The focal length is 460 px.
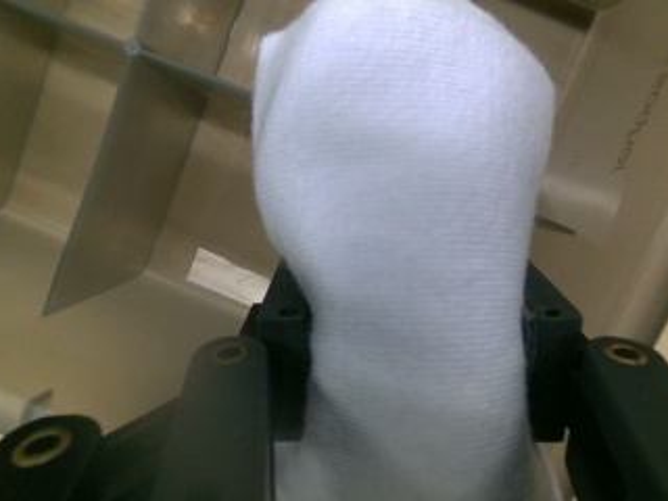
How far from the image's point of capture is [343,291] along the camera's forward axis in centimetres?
7.5

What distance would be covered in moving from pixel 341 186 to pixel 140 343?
87 mm

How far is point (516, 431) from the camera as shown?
7.4cm

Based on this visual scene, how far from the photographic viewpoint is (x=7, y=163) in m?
0.165

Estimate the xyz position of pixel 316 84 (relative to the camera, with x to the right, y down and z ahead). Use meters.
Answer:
(-0.003, -0.026, 0.071)

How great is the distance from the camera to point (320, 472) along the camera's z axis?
8.0 cm

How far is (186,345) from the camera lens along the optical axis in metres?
0.139

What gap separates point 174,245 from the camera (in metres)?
0.169

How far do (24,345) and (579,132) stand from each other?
0.156 m

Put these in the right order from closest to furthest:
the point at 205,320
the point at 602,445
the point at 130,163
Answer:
the point at 602,445
the point at 130,163
the point at 205,320

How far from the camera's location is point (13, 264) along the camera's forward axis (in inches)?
5.59

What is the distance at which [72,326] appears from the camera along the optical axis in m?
0.124

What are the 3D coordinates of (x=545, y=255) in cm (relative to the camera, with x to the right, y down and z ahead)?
(5.6, 0.1, 11.8)

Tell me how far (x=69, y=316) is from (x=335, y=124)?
100 mm

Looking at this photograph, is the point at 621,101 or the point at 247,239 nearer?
the point at 621,101

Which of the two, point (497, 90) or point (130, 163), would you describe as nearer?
point (497, 90)

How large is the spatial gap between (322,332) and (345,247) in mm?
16

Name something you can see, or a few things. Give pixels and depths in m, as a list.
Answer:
- bundled white knit sock (401, 209): 0.070 m
